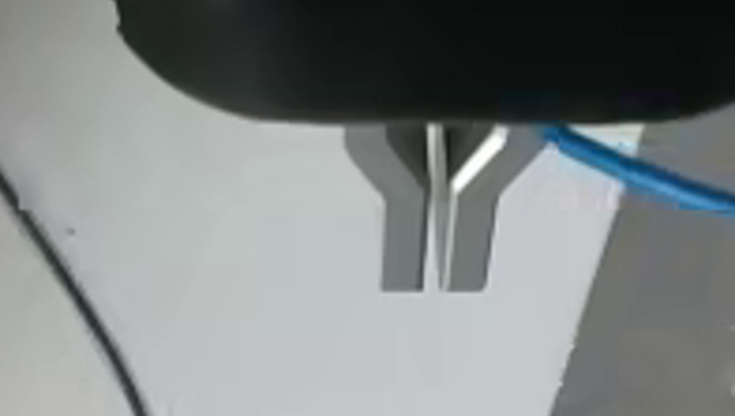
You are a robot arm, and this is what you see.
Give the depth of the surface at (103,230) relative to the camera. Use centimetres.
around 45.2 centimetres

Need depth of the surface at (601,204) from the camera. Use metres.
around 0.386 metres

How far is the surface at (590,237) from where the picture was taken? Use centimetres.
around 38.0 centimetres

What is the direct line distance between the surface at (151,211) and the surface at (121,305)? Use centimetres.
around 4.2 centimetres

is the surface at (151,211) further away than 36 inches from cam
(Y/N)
N

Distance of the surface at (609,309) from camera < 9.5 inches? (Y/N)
N

